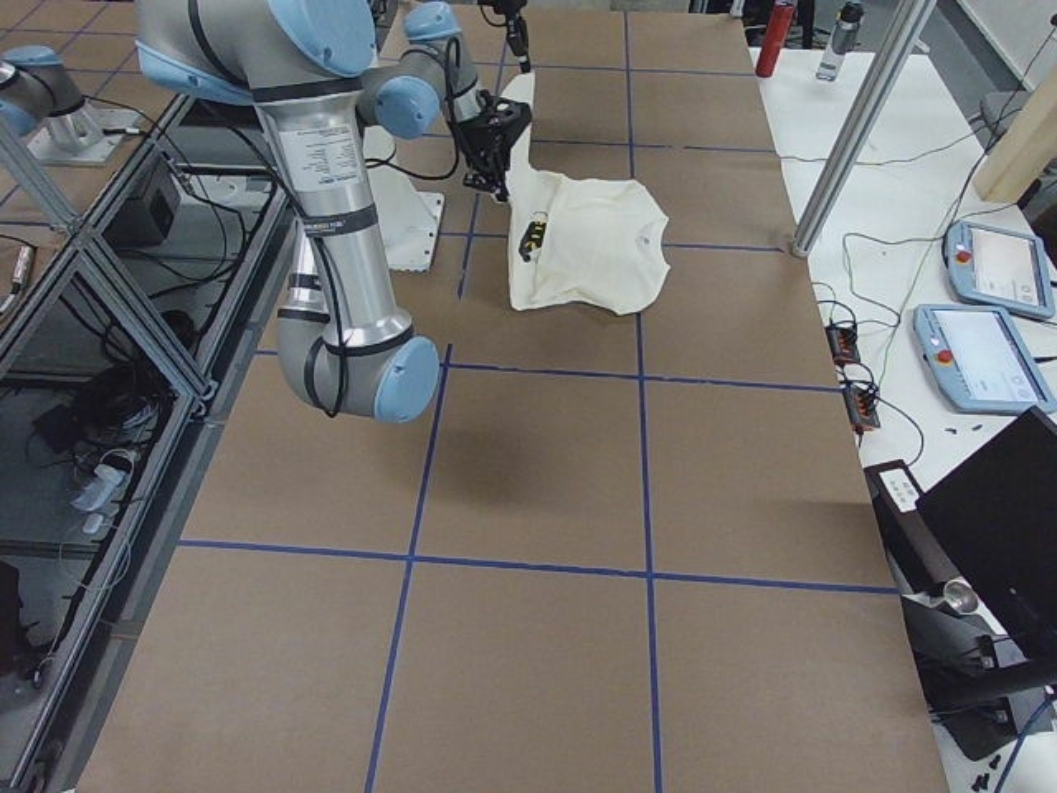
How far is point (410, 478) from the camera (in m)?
1.109
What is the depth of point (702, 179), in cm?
162.3
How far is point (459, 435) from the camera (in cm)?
116.0
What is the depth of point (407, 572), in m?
1.010
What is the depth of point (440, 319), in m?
1.326
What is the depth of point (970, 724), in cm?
96.3
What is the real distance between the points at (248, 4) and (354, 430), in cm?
74.1
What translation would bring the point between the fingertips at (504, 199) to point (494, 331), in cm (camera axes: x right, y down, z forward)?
-2.9, 22.2, 20.0
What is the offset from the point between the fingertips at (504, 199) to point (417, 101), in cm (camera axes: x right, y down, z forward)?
-10.2, -2.9, -31.5
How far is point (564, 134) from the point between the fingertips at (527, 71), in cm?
37.3
